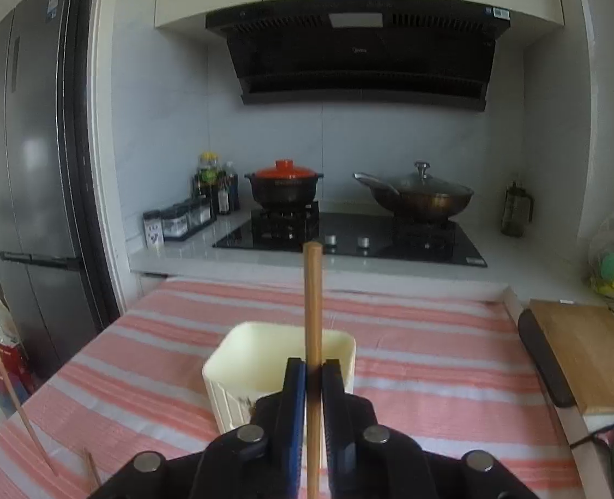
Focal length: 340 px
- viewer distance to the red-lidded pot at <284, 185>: 100 cm.
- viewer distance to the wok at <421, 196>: 85 cm.
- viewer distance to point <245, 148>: 133 cm.
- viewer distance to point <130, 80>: 83 cm.
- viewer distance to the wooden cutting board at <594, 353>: 38 cm.
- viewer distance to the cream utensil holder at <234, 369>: 41 cm.
